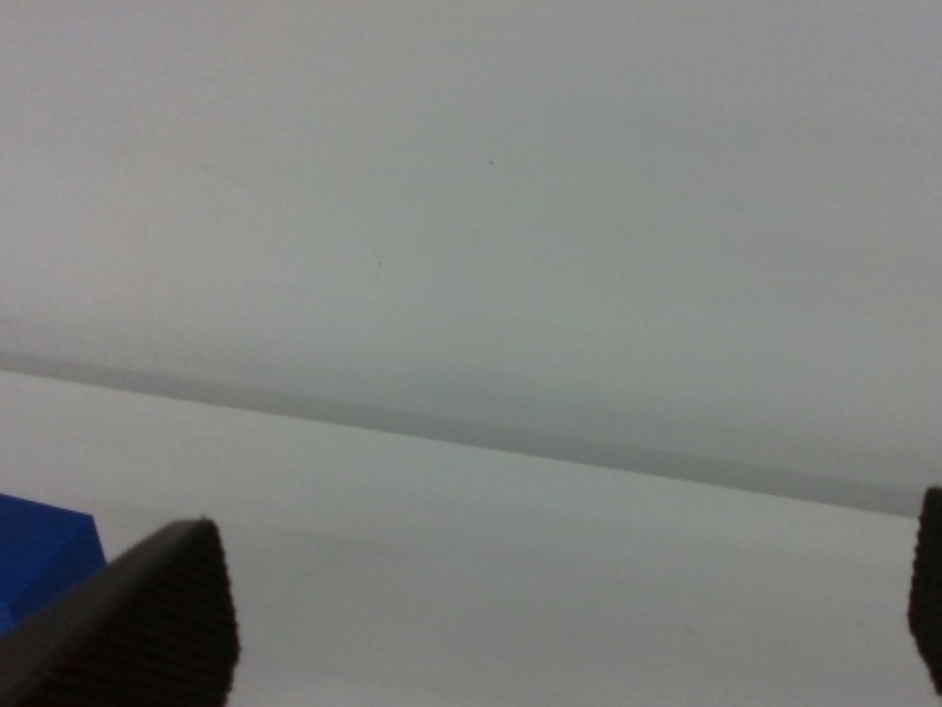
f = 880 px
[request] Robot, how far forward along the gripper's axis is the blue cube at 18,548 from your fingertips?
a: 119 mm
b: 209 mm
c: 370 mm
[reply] b
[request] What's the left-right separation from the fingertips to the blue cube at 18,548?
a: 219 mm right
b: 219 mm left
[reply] b
